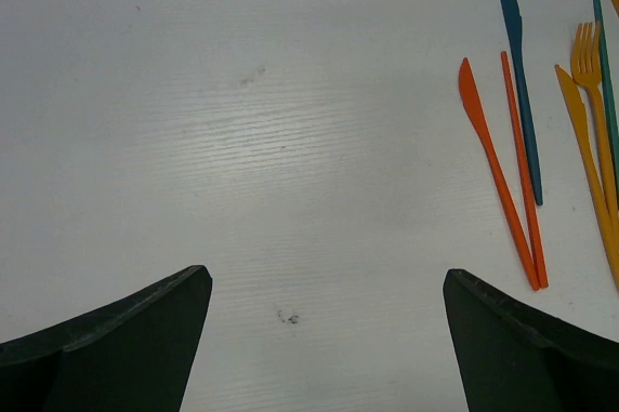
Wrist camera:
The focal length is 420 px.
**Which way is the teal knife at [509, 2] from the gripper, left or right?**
Horizontally, the teal knife at [509, 2] is offset from the gripper to the right.

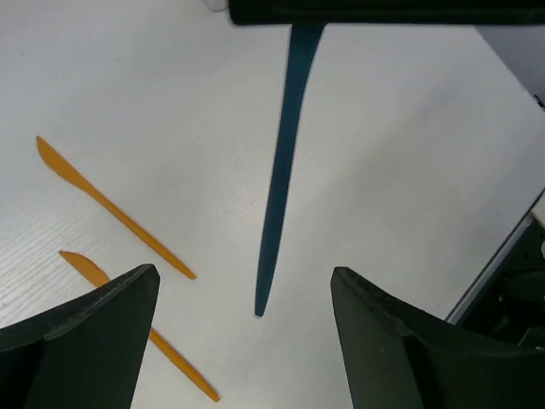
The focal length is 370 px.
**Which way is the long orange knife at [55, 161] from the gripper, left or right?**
Horizontally, the long orange knife at [55, 161] is offset from the gripper to the left.

